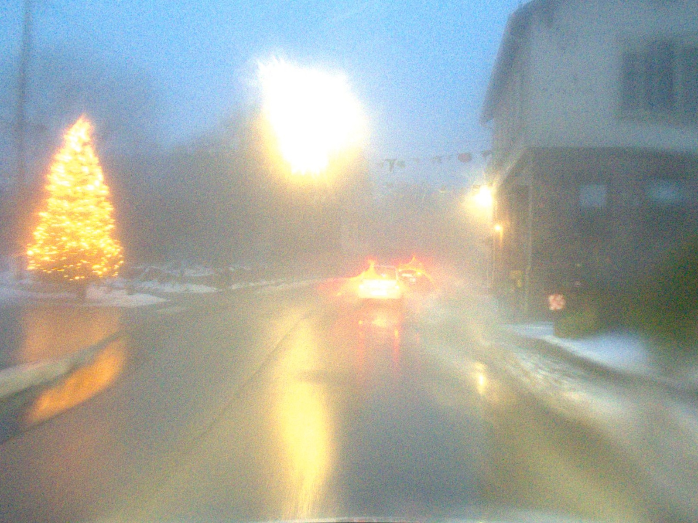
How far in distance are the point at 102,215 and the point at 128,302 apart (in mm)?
2745

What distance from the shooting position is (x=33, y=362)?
898 centimetres

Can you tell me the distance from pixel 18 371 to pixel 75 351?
2701mm

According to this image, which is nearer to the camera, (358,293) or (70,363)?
(70,363)

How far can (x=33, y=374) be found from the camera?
28.4 ft

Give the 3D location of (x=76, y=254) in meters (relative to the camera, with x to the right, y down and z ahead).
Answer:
(-8.28, -0.21, 21.43)

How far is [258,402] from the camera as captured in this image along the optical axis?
745 cm

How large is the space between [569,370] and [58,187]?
17.9 metres

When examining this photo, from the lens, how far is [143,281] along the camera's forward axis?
95.3 feet

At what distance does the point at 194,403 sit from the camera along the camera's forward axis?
23.7ft

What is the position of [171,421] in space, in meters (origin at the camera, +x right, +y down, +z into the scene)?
(-1.66, 1.42, 6.61)

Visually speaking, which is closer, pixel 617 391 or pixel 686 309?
pixel 617 391

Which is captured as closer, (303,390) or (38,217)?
(303,390)

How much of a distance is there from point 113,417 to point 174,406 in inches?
25.5

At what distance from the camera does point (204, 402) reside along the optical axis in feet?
24.3

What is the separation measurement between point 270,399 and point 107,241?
15980 mm

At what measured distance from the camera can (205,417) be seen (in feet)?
22.2

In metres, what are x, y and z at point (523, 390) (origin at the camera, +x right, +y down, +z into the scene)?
(2.13, 1.50, 8.58)

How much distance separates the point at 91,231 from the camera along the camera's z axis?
72.8ft

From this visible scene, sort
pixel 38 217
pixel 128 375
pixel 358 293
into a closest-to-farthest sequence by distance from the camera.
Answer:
pixel 128 375, pixel 38 217, pixel 358 293

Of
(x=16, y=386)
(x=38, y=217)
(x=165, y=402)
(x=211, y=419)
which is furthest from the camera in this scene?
(x=38, y=217)

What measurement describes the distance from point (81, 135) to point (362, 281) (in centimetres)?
1020

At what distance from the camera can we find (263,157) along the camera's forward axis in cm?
2541
